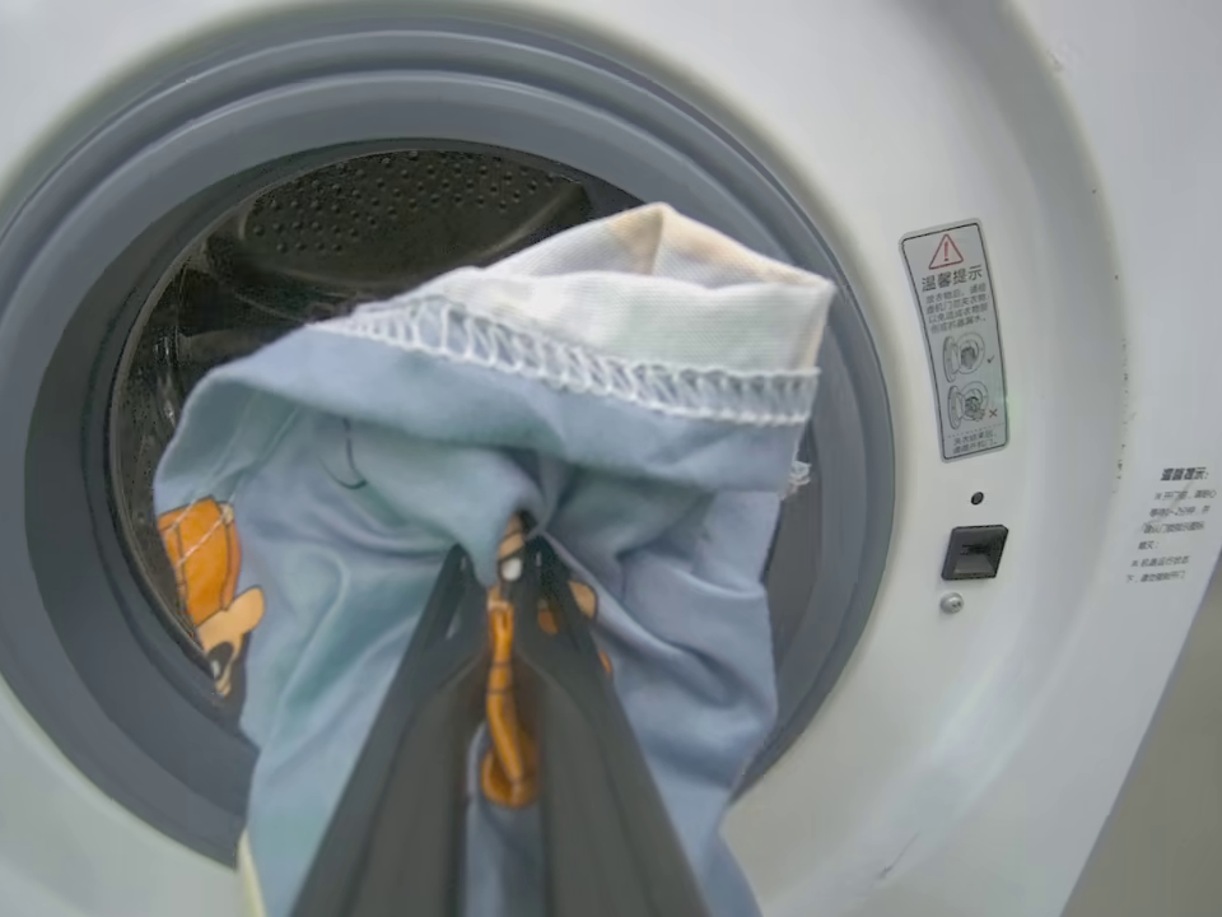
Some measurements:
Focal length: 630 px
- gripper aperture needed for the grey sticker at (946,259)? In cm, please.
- Around 2.5 centimetres, I'd say.
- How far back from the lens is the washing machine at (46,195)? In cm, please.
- Its depth is about 16.7 centimetres.
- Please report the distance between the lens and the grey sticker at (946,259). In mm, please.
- Around 194 millimetres.
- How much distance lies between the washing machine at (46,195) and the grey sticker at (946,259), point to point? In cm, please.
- ~26.5 centimetres
